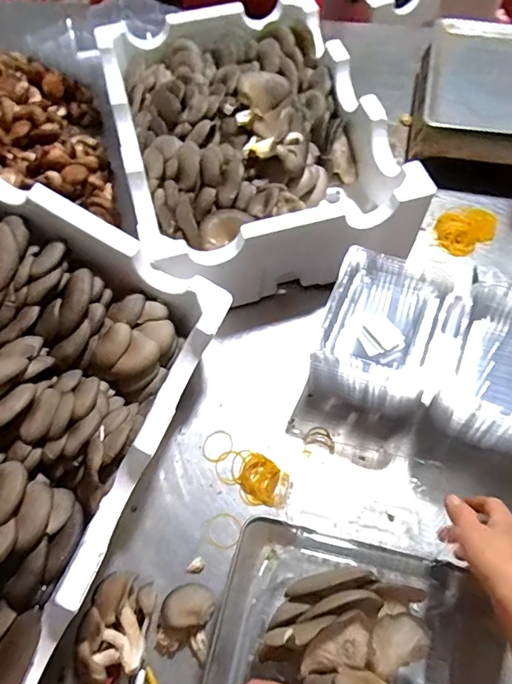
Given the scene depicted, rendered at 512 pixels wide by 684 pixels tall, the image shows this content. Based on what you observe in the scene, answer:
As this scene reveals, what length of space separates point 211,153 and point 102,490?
536mm

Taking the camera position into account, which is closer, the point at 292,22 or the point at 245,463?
the point at 245,463

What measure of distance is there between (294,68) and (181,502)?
2.548 feet

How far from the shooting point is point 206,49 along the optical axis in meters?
0.990

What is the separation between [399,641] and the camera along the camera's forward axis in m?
0.454

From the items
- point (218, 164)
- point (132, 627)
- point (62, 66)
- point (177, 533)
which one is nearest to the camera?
point (132, 627)

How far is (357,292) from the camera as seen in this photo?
2.356 ft

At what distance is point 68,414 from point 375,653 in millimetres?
397

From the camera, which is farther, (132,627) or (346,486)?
(346,486)

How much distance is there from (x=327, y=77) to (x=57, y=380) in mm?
688

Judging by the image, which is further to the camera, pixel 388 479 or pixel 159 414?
pixel 388 479

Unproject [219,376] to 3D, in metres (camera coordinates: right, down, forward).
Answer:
(-0.056, 0.052, 0.766)

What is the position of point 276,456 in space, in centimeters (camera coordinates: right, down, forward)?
(2.8, 15.9, 70.2)

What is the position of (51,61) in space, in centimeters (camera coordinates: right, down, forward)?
(-42.3, -58.0, 104.5)

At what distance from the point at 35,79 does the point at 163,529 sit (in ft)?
2.972

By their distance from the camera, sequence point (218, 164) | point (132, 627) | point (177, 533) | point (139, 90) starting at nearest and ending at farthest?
1. point (132, 627)
2. point (177, 533)
3. point (218, 164)
4. point (139, 90)

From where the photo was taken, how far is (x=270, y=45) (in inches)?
37.57

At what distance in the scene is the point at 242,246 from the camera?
0.703 metres

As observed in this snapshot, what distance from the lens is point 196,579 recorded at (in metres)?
0.627

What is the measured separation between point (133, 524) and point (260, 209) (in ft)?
1.611

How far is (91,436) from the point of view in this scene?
57.9 centimetres

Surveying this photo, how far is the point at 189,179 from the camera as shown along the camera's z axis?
2.654 feet

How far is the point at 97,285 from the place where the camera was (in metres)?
0.651
